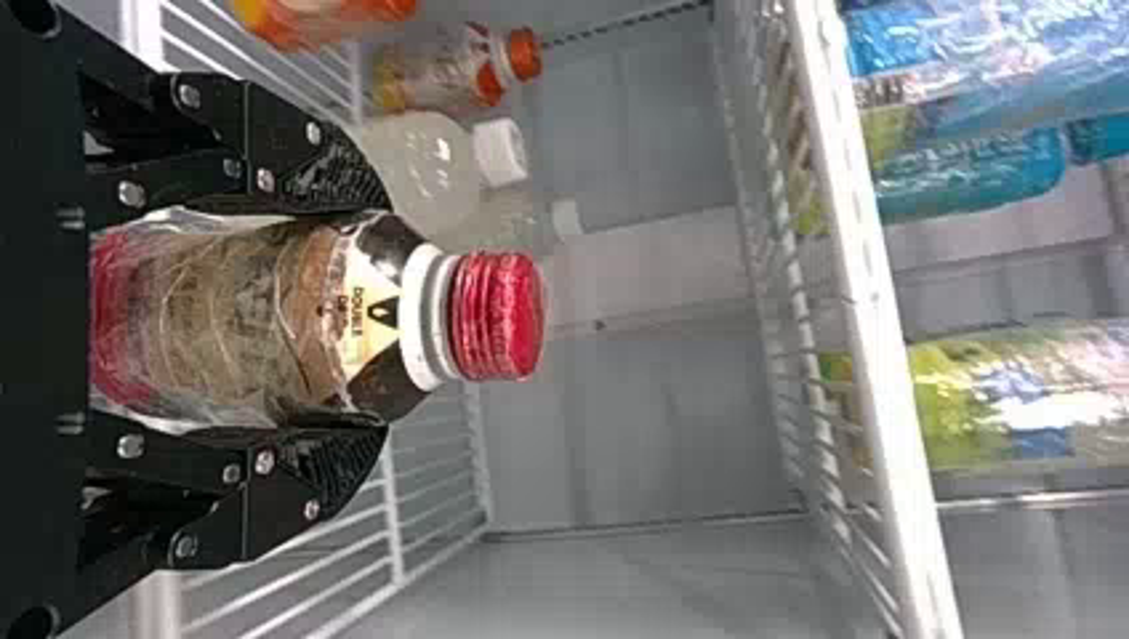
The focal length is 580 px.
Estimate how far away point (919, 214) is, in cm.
35.7
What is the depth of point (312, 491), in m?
0.14
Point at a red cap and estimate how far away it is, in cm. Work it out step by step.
Location: (496, 288)
Edges: (497, 254), (497, 379)
Size in the image = 379 − 254 = 125 px
Real size ≈ 3.5 cm
Depth = focal length × real size ÷ size in the image = 580 × 3.5 ÷ 125 = 16.2 cm
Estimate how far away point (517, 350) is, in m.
0.16
